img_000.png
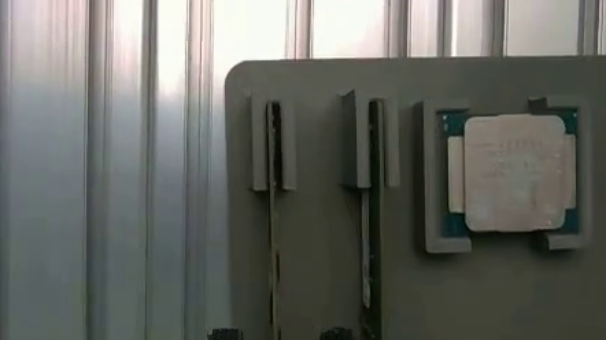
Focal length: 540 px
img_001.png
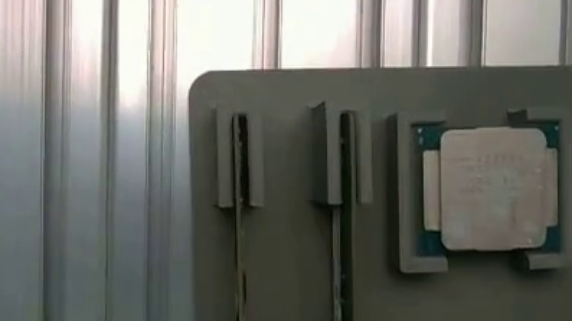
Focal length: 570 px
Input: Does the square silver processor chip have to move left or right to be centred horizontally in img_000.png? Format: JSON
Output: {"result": "left"}
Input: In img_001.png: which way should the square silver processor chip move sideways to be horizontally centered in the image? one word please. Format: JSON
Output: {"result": "left"}
